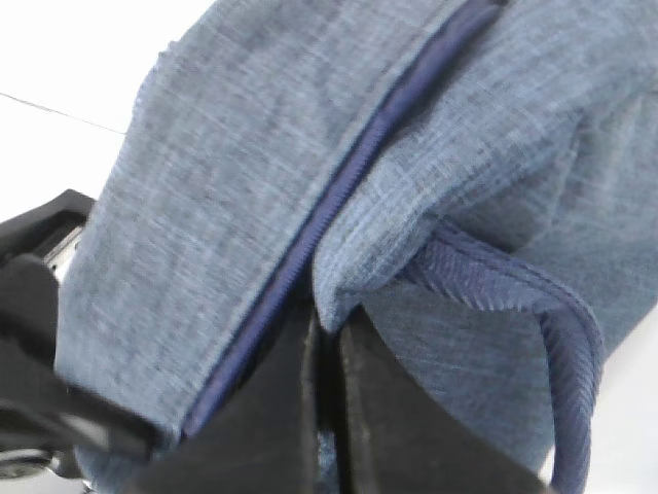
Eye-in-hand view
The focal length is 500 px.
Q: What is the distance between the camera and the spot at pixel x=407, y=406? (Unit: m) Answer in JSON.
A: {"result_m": 0.076}
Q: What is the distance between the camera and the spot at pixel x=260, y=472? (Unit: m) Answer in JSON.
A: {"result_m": 0.059}
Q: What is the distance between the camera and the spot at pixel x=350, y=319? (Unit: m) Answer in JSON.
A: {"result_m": 0.106}
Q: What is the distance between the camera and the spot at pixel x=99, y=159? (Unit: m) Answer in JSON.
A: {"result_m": 0.699}
